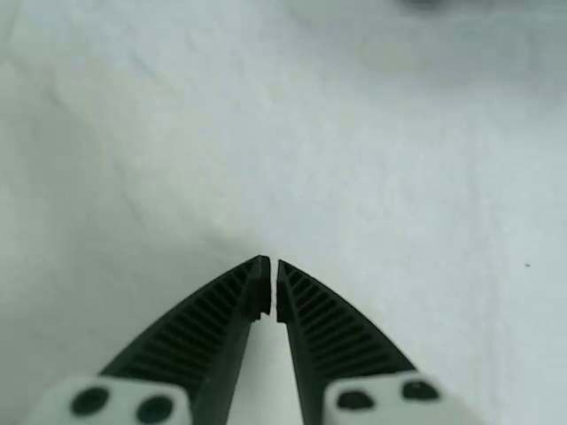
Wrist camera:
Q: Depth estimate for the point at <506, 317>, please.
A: Approx. 14.2 cm
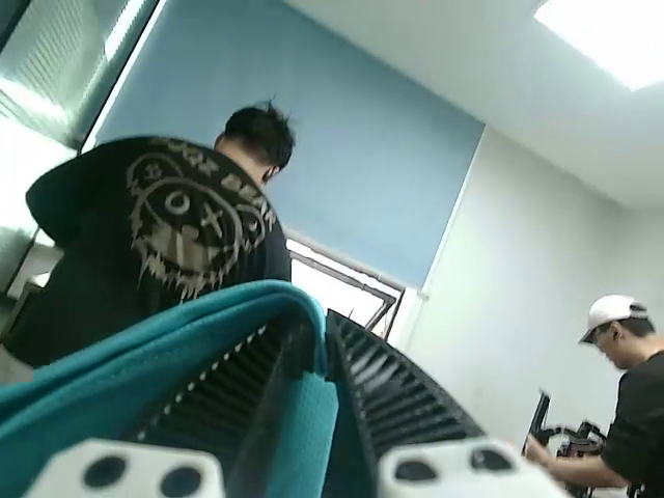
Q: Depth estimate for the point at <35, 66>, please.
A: Approx. 141.4 cm
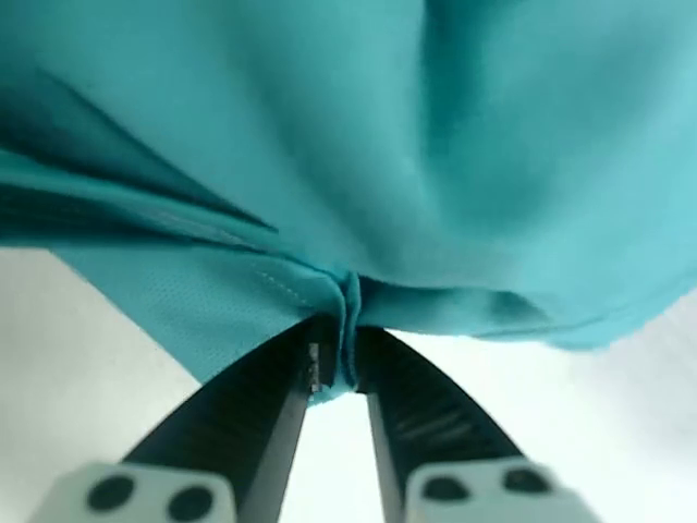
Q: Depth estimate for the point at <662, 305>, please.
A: Approx. 12.7 cm
